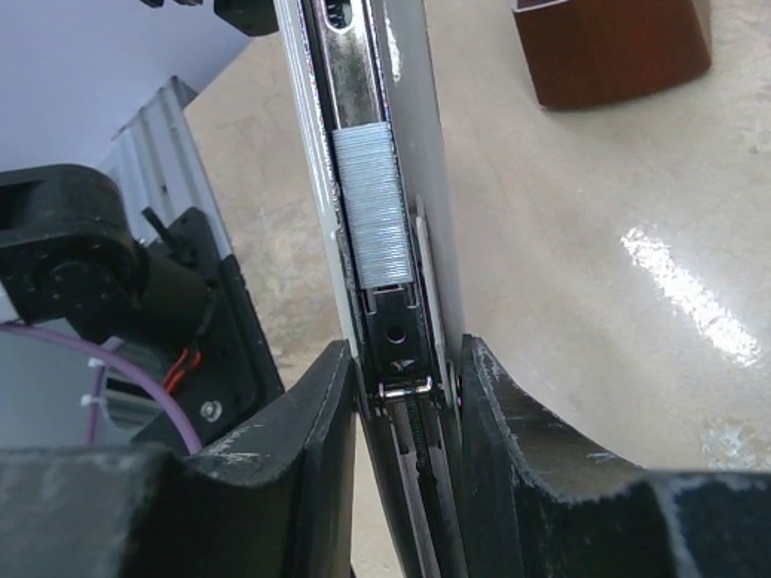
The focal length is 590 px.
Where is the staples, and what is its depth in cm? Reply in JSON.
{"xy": [373, 205], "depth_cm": 12.8}
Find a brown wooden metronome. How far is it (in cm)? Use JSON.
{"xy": [612, 5], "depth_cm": 27.4}
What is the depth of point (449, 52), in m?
0.409
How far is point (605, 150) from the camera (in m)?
0.318
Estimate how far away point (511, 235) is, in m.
0.327
